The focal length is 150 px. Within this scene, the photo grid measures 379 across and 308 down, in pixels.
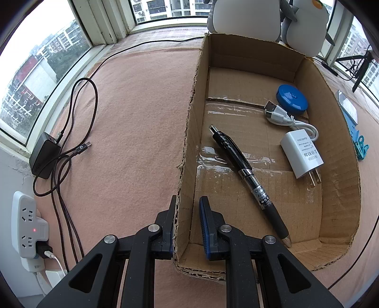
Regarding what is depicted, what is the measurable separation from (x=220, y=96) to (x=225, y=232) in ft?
0.517

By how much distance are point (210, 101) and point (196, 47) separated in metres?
0.177

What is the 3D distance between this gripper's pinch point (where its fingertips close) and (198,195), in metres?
0.009

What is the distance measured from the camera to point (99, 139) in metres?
0.172

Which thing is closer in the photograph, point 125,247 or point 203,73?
point 125,247

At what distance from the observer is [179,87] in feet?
0.624

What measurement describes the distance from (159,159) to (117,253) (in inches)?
4.27

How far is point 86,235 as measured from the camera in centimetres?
13.0

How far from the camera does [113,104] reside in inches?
7.56

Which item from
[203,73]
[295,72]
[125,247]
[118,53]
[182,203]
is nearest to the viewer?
[125,247]

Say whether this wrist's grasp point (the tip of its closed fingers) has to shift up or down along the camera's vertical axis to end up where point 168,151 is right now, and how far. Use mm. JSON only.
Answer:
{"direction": "up", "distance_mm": 46}

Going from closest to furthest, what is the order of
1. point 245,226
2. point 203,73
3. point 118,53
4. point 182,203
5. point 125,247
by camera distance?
point 125,247 → point 182,203 → point 245,226 → point 203,73 → point 118,53

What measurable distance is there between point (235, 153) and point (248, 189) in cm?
3.7

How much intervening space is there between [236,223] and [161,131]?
128 millimetres

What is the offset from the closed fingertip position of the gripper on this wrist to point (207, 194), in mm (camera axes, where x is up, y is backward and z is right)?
(4, -2, 16)

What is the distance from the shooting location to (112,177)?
0.152m

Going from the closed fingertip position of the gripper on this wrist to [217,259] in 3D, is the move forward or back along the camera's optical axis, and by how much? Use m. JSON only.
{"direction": "back", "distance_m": 0.065}

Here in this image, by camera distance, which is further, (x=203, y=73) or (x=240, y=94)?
(x=240, y=94)

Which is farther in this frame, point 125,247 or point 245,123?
point 245,123

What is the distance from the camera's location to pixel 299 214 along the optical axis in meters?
0.116

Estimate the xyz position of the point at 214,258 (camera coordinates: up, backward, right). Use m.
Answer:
(-0.052, -0.066, 0.013)

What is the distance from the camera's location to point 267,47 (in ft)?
0.467

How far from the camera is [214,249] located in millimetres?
68

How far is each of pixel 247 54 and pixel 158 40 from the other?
239mm

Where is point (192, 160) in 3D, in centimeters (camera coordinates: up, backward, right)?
(0.1, -11.4, 0.2)

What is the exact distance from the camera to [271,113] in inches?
5.77

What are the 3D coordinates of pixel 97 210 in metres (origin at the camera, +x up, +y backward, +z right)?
(-0.058, -0.140, -0.111)
